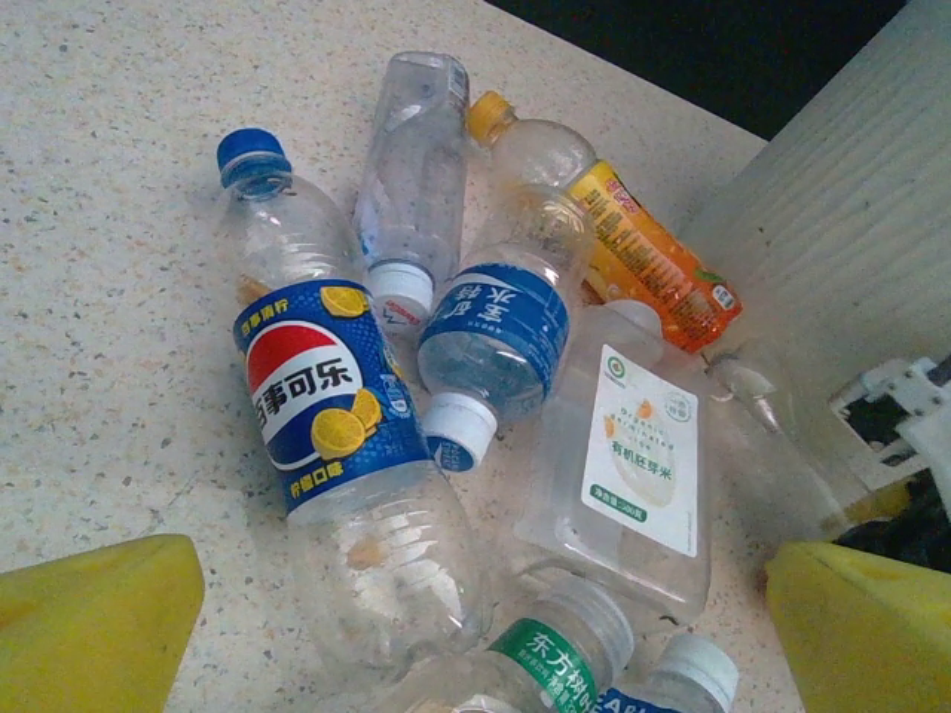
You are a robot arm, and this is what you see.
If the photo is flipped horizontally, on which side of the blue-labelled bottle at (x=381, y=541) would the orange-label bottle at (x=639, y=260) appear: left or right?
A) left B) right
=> A
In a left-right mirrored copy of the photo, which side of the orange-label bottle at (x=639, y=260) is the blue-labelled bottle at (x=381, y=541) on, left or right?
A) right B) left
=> A
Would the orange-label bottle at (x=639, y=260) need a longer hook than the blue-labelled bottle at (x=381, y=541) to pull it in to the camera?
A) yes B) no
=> A
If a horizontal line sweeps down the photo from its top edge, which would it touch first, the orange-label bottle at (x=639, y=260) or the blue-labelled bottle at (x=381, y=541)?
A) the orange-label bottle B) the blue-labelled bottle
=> A
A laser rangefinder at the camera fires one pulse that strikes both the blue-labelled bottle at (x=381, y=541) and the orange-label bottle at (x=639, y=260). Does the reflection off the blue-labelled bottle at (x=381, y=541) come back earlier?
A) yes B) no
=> A
